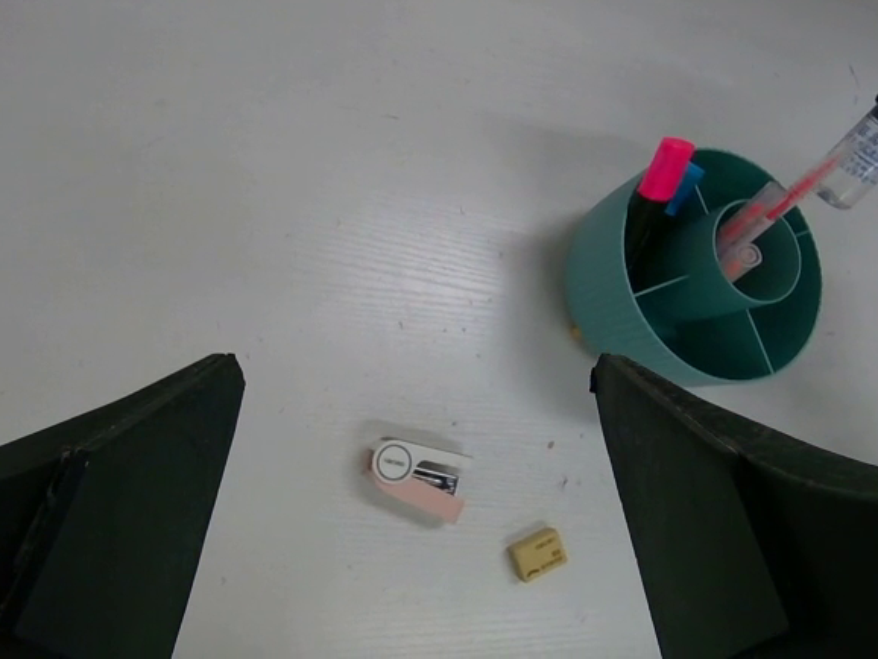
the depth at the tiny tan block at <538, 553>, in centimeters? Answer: Approx. 38.0 cm
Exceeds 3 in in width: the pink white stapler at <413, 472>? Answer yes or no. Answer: No
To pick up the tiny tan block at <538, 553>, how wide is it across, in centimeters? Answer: Approx. 3.4 cm
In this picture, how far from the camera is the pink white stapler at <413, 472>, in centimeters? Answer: Approx. 35.4 cm
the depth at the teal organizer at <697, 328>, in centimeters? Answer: Approx. 39.9 cm
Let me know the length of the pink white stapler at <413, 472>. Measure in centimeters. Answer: Approx. 5.6 cm
